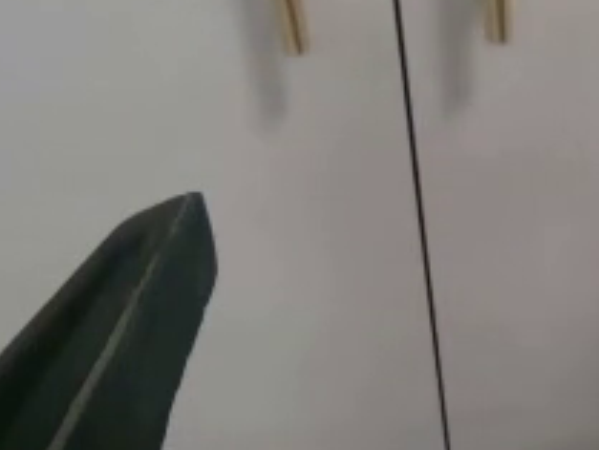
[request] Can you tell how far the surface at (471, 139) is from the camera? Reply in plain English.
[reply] It's roughly 42.2 cm from the lens.
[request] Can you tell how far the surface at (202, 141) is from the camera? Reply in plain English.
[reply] It's roughly 43.1 cm from the lens.
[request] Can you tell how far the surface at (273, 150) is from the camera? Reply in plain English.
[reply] It's roughly 43.1 cm from the lens.
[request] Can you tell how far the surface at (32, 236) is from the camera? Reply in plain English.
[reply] It's roughly 47.0 cm from the lens.
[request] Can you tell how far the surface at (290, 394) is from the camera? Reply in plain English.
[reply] It's roughly 53.7 cm from the lens.
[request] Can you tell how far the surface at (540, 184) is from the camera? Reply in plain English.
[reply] It's roughly 43.5 cm from the lens.
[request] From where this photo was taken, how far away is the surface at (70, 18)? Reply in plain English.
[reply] About 39.6 cm.
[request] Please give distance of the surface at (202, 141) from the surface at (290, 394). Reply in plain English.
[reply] 17.4 cm or so.
